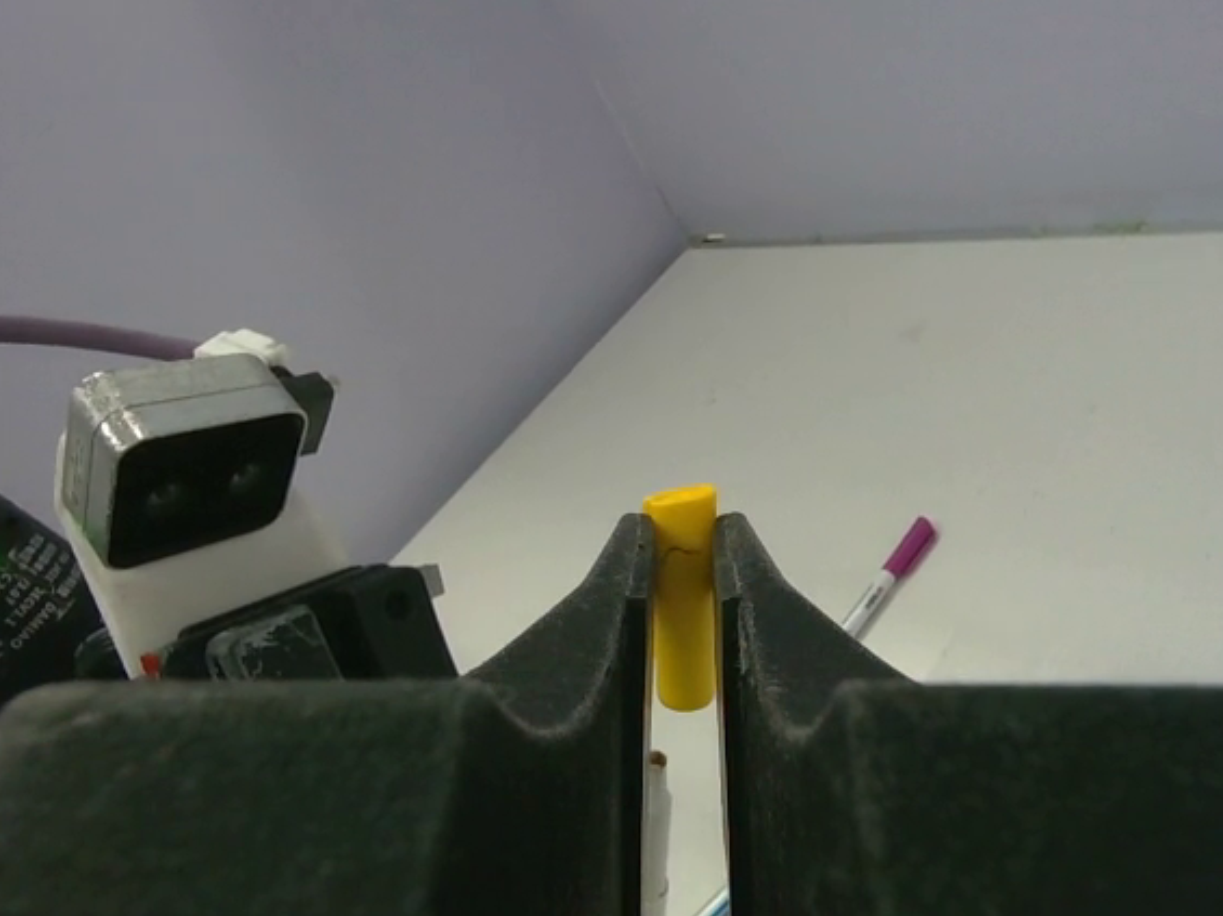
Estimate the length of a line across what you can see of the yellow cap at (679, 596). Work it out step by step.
Real size ≈ 3.6 cm
Endpoints: (679, 490), (679, 709)
Size in the image = 709 - 490 = 219 px
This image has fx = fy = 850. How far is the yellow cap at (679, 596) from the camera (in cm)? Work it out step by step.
Distance from the camera = focal length × real size / size in the image = 850 × 3.6 / 219 = 14.0 cm
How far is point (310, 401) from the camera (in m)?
0.20
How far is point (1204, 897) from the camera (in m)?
0.03
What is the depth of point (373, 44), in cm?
74.9
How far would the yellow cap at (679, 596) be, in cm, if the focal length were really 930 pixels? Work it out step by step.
Distance from the camera = focal length × real size / size in the image = 930 × 3.6 / 219 = 15.3 cm
